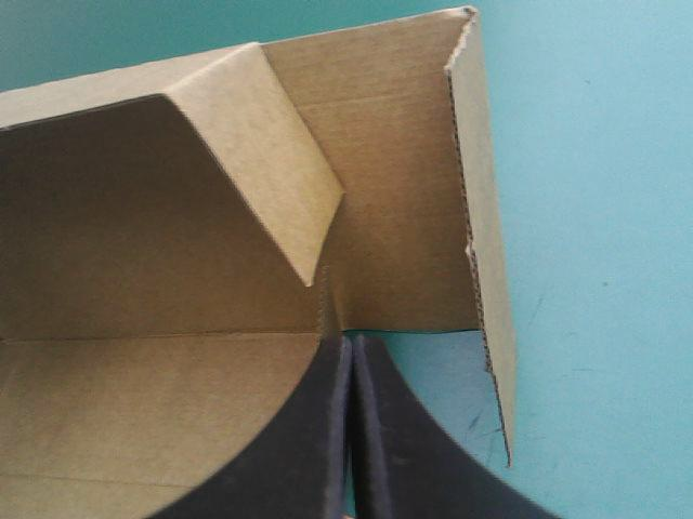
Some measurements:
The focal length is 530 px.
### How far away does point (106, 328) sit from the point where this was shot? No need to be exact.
0.37 m.

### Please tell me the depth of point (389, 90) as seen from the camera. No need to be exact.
0.22 m.

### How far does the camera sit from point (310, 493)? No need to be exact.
0.06 m.

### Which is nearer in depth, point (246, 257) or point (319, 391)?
Point (319, 391).

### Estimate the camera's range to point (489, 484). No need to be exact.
0.07 m.

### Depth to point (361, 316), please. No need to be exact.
0.33 m.

